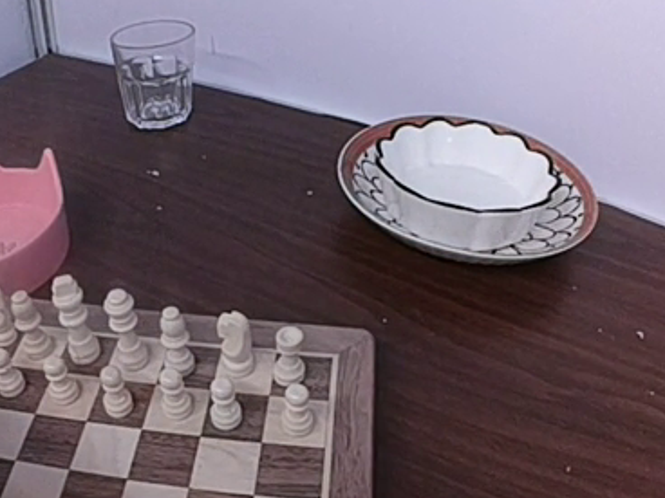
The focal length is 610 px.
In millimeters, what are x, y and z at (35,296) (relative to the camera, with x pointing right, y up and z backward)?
(-207, -30, -392)

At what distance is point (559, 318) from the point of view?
0.400 meters

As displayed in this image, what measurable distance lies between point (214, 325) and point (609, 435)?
24.0 centimetres

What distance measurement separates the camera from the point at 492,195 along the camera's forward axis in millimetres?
487

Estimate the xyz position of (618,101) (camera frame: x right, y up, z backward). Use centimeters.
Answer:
(25.2, 13.4, -49.4)

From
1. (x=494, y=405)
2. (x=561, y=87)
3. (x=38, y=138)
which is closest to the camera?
(x=494, y=405)

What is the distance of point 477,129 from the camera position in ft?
1.643

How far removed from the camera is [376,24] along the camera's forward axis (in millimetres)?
570

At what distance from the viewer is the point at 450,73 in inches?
22.00

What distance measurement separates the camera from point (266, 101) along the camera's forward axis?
2.118 feet

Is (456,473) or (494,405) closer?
(456,473)

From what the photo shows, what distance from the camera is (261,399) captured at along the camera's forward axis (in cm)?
30.7

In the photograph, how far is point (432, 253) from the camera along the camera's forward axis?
447 millimetres

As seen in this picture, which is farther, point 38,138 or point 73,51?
point 73,51

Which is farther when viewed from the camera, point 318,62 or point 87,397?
point 318,62

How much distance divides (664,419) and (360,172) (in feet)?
0.921

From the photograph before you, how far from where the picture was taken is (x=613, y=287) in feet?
1.409

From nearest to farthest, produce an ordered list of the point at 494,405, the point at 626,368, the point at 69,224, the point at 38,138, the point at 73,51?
the point at 494,405 → the point at 626,368 → the point at 69,224 → the point at 38,138 → the point at 73,51

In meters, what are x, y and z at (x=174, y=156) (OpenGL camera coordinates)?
(-0.144, 0.085, -0.545)

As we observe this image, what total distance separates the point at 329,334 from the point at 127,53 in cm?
35.7

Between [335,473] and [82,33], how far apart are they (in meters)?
0.719

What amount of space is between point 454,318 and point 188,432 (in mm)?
191

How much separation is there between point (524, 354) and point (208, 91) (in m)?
0.458
